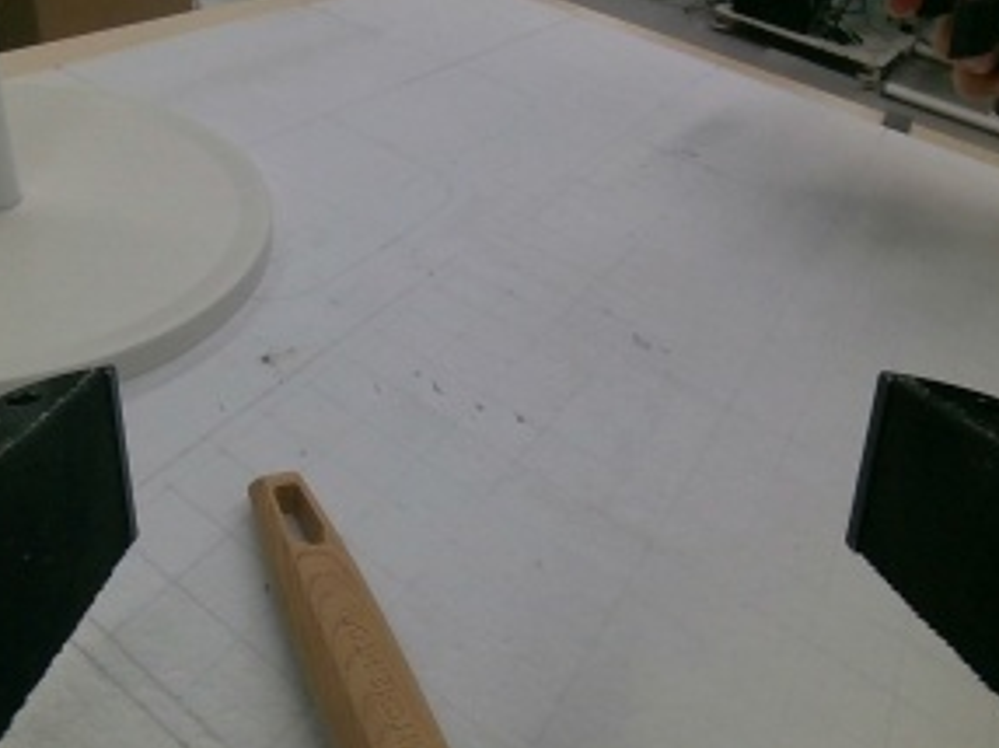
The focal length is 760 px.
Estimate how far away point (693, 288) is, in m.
0.342
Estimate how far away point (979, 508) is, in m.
0.076
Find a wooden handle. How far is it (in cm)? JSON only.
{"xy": [368, 690], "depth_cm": 16.4}
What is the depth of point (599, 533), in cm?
22.9
